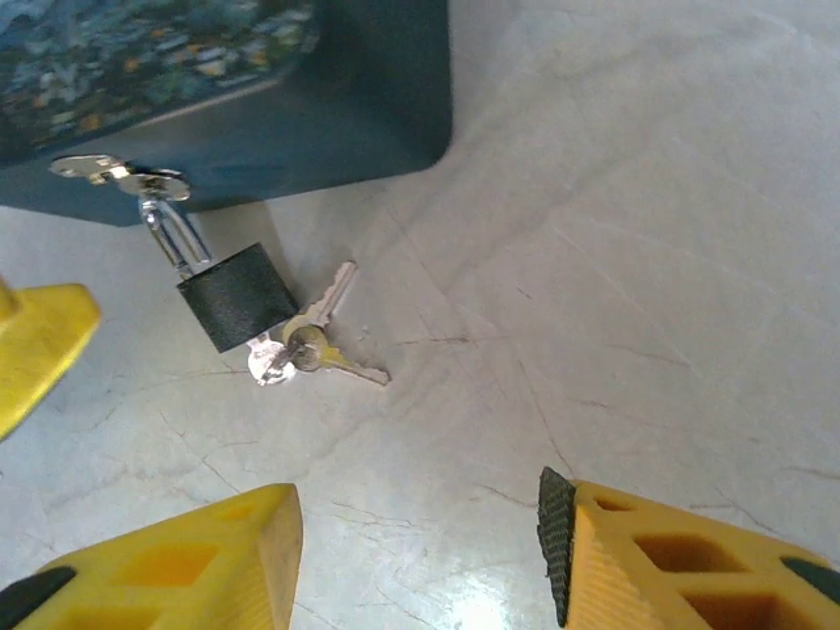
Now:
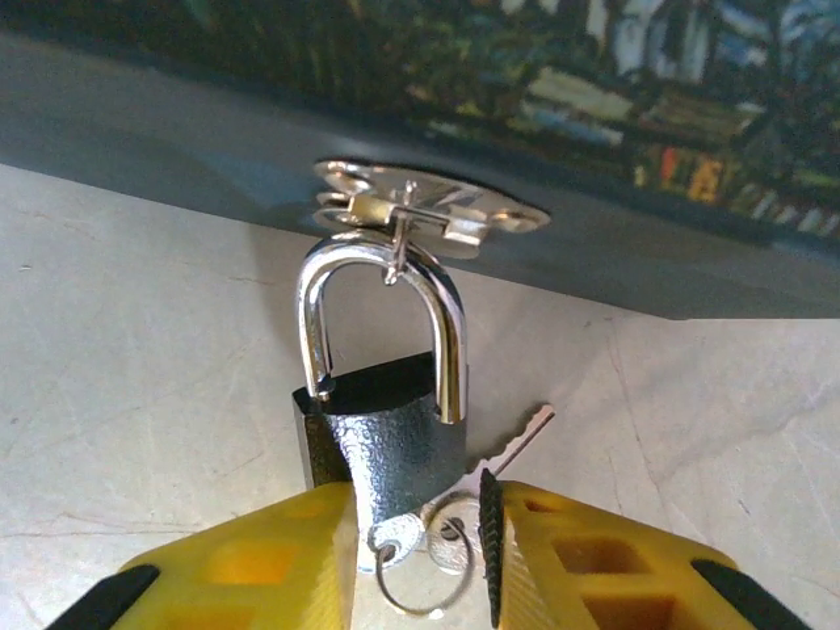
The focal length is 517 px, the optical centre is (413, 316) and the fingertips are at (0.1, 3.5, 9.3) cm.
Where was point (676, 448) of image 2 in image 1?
[453, 261]
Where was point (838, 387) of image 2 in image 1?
[592, 167]
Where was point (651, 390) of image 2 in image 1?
[422, 225]
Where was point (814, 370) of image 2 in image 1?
[564, 161]
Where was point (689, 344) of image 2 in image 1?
[444, 181]
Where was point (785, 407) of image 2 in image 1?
[543, 202]
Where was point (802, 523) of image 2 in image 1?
[587, 294]
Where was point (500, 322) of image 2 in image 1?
[317, 216]
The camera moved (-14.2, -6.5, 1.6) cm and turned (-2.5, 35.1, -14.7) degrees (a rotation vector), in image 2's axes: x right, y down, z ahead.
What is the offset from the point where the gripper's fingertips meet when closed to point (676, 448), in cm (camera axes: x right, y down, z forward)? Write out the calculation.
Match in image 1: (453, 261)
Lens distortion: small
Without the rotation = (453, 261) rotated by (2.5, -35.1, 14.7) degrees = (129, 196)
Shift in x = 129 - 676 = -547 px
Pixels from centre = 129 - 413 = -284 px
Depth = (focal length * move right - pixels from centre * move ahead) / shift = (517 * (-14.2) - (-284) * 1.6) / (-547) = (-7341.4 - (-454.4)) / (-547) = -6887 / (-547) = 12.6 cm
Right of the camera = (x - centre x) * depth / focal length = (676 - 413) * 12.6 / 517 = 6.4 cm
Down from the camera = (y - centre y) * depth / focal length = (448 - 316) * 12.6 / 517 = 3.2 cm
Offset = (right, down, depth) - fingertips = (6.4, 3.2, 12.6) - (0.1, 3.5, 9.3) = (6.3, -0.3, 3.3) cm
Between the fingers? no
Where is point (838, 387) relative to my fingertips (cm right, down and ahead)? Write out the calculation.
Match in image 1: (592, 167)
Lens distortion: small
Without the rotation = (592, 167) rotated by (2.5, -35.1, 14.7) degrees = (303, 156)
Shift in x = 303 - 838 = -535 px
Pixels from centre = 303 - 413 = -110 px
Depth = (focal length * move right - pixels from centre * move ahead) / shift = (517 * (-14.2) - (-110) * 1.6) / (-535) = (-7341.4 - (-176)) / (-535) = -7165.4 / (-535) = 13.4 cm
Right of the camera = (x - centre x) * depth / focal length = (838 - 413) * 13.4 / 517 = 11.0 cm
Down from the camera = (y - centre y) * depth / focal length = (387 - 316) * 13.4 / 517 = 1.8 cm
Offset = (right, down, depth) - fingertips = (11.0, 1.8, 13.4) - (0.1, 3.5, 9.3) = (10.9, -1.7, 4.1) cm
Between the fingers? no
